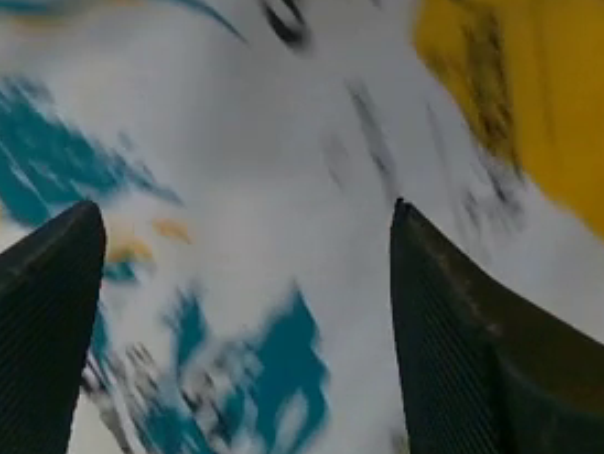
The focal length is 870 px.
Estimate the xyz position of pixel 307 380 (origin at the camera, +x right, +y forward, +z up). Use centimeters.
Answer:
(0.1, 27.1, -4.6)

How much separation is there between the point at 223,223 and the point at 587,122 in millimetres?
99

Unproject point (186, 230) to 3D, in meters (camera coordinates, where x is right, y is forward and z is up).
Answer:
(-0.032, 0.241, -0.001)

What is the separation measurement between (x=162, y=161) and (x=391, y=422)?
0.115 meters

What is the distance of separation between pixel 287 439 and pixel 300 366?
0.030 meters

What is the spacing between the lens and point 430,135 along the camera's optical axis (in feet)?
0.694

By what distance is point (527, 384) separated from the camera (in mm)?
77

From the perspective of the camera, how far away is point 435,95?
20.5cm

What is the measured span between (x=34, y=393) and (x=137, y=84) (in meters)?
0.121

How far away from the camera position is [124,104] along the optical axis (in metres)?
0.218

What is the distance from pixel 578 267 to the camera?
0.743 feet

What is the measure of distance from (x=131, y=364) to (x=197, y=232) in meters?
0.054

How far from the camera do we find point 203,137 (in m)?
0.223

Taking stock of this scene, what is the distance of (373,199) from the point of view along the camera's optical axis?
0.229 metres

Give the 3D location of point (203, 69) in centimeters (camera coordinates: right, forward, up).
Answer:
(-2.4, 21.1, 3.9)

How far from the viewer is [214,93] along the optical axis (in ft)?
0.707

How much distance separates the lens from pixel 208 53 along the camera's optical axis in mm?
208
